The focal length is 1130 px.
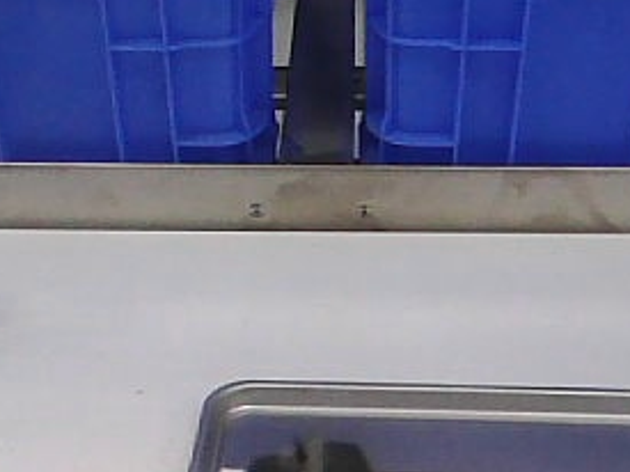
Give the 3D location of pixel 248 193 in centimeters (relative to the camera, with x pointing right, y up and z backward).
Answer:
(-3.5, 2.2, -59.0)

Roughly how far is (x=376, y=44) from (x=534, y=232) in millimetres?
129

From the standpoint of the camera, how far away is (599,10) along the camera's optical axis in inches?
21.12

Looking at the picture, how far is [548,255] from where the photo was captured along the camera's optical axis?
1.853 ft

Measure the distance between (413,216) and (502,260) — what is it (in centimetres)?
5.7

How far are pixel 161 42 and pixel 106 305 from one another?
0.435ft

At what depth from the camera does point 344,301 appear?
0.528m

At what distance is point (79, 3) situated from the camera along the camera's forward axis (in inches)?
21.38

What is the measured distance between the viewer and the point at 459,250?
0.571 meters

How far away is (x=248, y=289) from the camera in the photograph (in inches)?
21.14

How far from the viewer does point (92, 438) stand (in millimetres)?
434

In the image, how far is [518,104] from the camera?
0.565 meters

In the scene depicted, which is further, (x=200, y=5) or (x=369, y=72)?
(x=369, y=72)

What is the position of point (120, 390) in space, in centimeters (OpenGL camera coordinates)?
(-8.0, -6.4, -46.3)

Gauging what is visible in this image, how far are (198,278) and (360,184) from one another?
101 millimetres

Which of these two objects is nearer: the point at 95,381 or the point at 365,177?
the point at 95,381

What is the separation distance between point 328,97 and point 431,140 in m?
0.091

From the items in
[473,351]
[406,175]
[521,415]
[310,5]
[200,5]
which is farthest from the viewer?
[310,5]

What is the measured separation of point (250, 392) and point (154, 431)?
0.041 meters

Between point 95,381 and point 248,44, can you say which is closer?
point 95,381

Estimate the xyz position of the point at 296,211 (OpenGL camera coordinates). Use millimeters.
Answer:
(-10, 13, -594)

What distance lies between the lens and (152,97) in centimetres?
57.2

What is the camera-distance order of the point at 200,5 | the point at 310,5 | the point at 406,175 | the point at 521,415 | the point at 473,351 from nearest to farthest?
the point at 521,415
the point at 473,351
the point at 200,5
the point at 406,175
the point at 310,5
